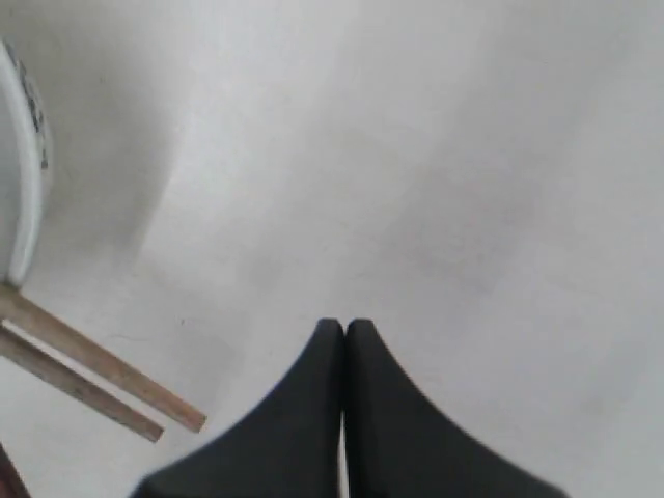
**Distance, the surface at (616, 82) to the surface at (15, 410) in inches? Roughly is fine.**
10 inches

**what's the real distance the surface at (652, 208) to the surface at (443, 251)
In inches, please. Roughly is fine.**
3 inches

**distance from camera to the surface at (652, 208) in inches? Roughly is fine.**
7 inches

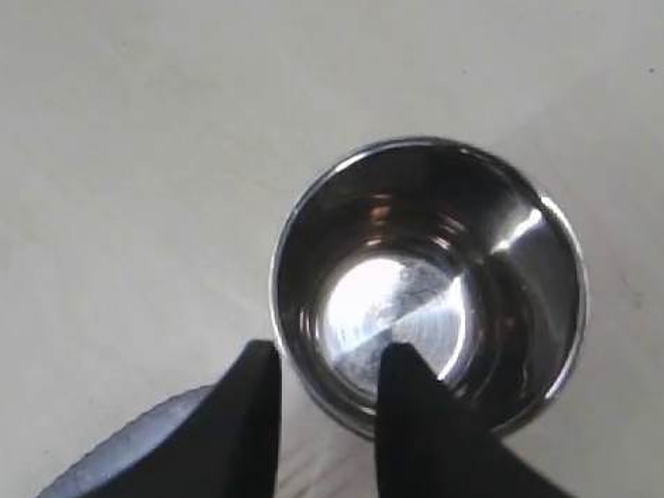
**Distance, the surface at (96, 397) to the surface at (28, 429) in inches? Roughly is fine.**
1 inch

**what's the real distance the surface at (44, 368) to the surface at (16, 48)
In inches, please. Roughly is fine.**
5 inches

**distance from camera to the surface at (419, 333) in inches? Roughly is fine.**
8 inches

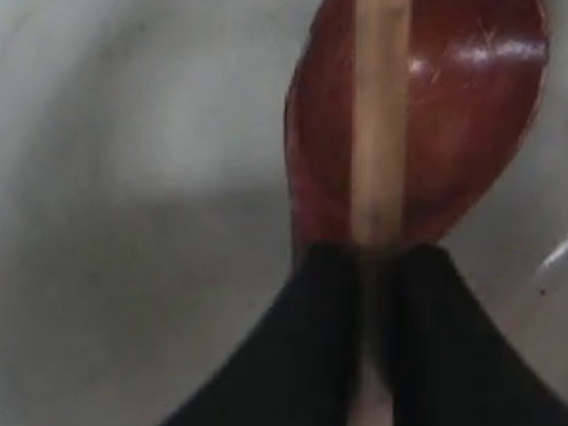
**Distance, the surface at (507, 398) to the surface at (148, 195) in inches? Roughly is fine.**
4 inches

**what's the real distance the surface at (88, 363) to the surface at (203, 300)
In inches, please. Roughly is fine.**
1 inch

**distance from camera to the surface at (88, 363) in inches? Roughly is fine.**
6 inches

